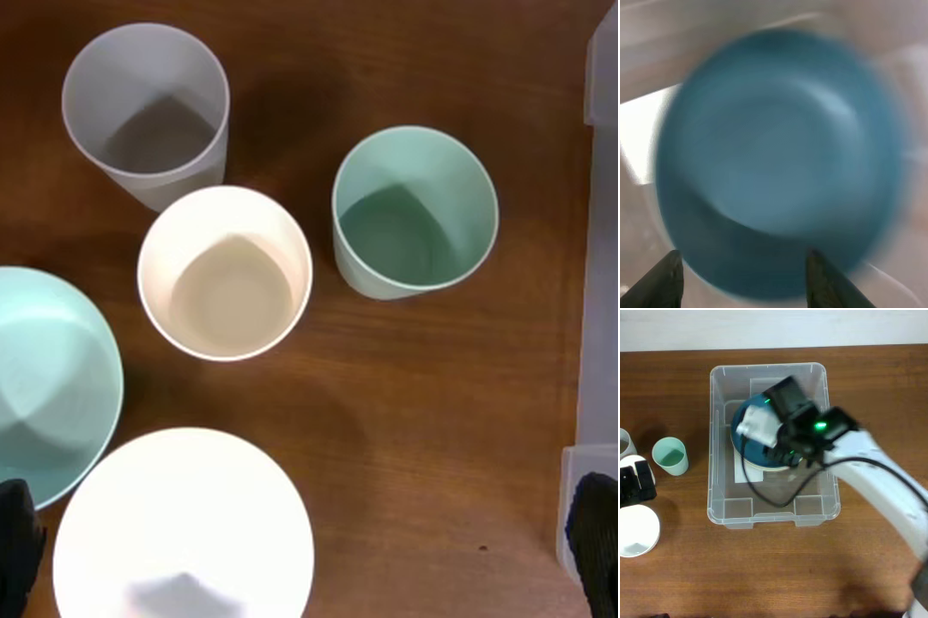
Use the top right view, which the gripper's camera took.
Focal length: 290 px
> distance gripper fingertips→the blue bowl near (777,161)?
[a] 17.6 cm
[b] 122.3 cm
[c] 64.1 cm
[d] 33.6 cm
[a]
